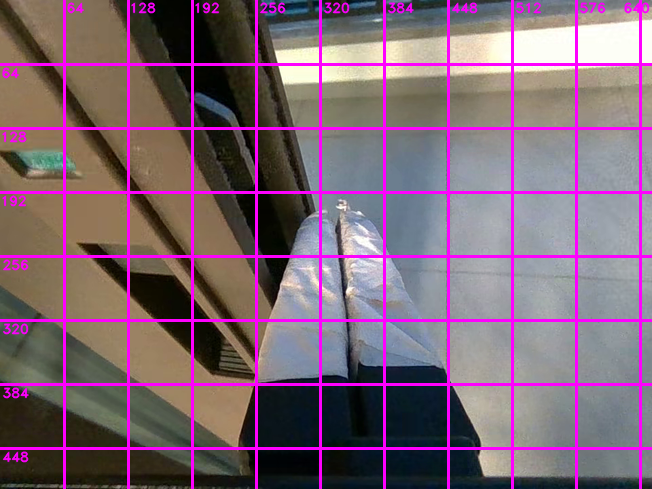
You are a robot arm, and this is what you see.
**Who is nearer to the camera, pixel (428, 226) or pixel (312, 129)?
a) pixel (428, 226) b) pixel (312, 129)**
a

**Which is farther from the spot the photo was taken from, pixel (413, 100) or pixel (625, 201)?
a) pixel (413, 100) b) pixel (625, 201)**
a

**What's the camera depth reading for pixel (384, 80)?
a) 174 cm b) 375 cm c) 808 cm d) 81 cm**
a

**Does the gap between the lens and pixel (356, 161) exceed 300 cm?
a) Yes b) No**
b

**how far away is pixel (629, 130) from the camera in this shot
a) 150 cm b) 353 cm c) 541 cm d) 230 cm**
a

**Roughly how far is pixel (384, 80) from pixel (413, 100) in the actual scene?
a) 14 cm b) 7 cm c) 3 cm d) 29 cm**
a

